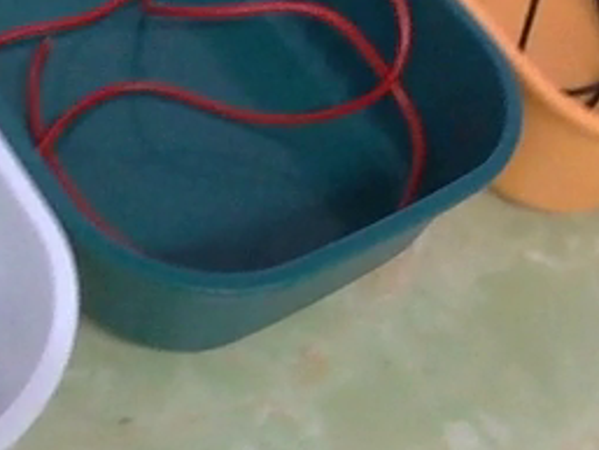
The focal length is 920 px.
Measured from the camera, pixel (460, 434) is 30 centimetres away.
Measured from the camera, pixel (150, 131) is 33 centimetres away.
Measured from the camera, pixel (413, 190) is 33 centimetres away.
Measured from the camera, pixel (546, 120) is 32 centimetres away.
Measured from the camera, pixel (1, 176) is 23 centimetres away.
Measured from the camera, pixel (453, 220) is 35 centimetres away.
